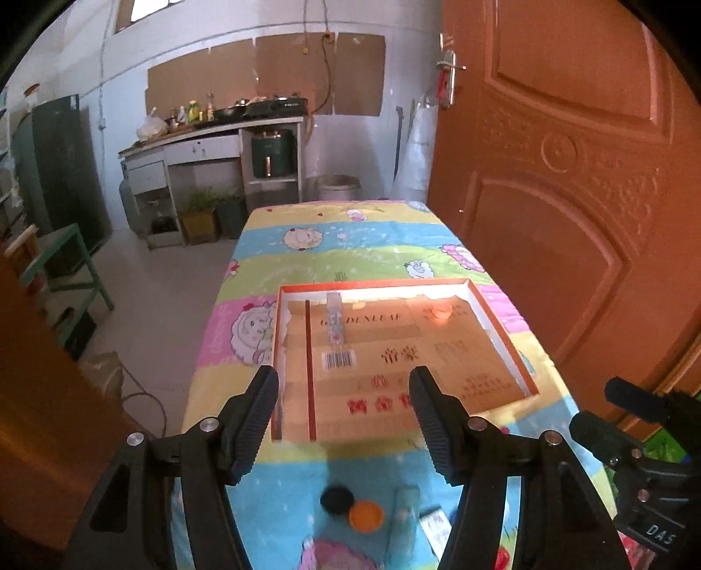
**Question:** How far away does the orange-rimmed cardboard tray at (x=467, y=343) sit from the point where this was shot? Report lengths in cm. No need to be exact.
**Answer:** 34

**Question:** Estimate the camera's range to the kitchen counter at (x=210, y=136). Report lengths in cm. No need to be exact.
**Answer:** 116

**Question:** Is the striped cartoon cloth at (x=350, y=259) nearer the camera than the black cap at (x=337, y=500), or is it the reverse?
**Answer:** black cap

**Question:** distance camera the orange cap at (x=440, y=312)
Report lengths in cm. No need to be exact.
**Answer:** 38

